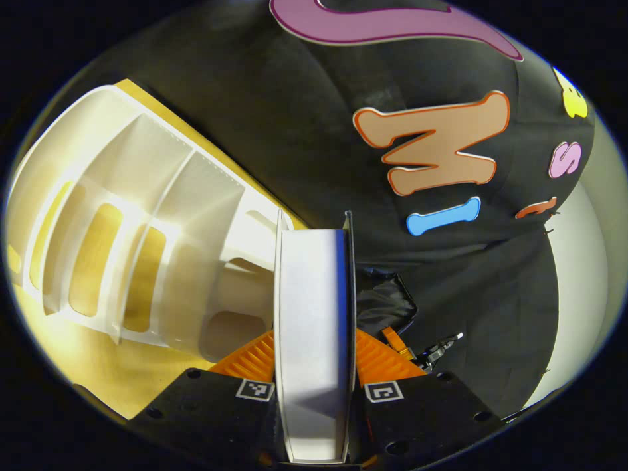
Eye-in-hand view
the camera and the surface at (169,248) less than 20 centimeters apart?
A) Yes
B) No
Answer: B
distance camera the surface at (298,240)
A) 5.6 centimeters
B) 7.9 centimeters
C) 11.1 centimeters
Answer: C
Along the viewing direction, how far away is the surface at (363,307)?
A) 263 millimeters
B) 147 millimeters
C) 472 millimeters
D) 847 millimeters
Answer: C
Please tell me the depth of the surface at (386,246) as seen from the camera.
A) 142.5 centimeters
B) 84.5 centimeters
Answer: B
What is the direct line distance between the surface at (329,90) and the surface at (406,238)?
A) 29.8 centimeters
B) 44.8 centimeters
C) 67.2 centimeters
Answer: C
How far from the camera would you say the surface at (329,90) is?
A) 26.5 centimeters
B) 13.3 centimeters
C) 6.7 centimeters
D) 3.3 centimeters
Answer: A
